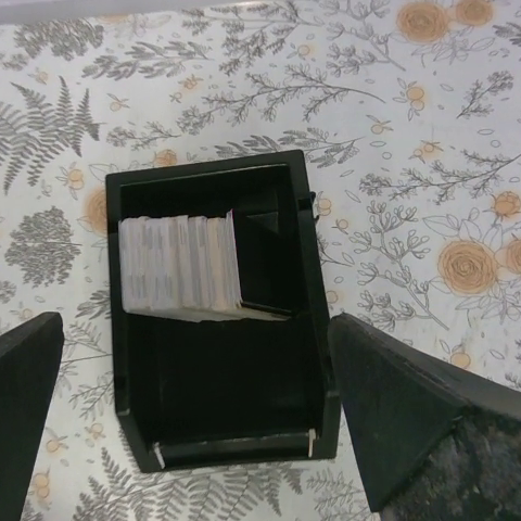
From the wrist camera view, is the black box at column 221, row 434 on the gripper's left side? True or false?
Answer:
false
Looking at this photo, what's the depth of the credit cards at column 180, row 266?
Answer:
roughly 264 mm
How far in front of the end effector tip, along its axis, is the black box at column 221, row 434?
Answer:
roughly 20 mm
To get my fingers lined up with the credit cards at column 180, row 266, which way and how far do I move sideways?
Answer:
left: 9 mm
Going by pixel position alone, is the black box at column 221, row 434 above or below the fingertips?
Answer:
below
